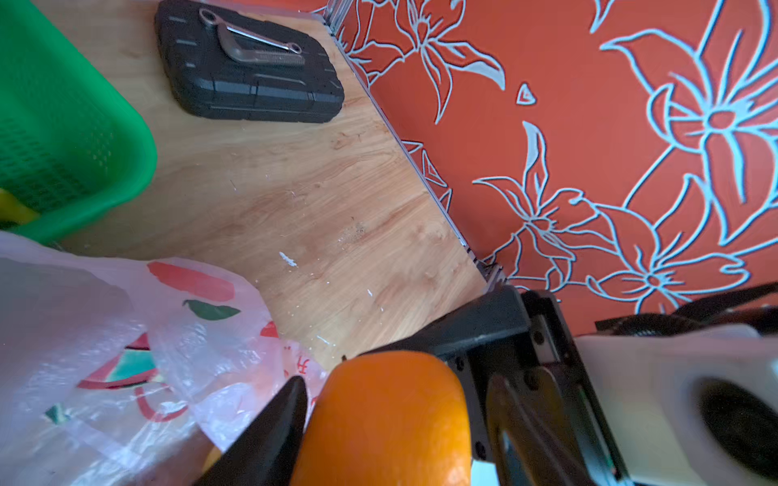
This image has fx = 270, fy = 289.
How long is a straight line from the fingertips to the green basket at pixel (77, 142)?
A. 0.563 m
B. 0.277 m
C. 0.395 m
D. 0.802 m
C
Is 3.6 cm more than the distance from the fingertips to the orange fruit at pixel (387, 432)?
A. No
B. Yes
B
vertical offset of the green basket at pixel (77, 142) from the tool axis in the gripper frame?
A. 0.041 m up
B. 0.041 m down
A
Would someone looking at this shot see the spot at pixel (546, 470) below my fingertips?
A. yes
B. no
A
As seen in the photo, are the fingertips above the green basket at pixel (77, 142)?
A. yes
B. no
B
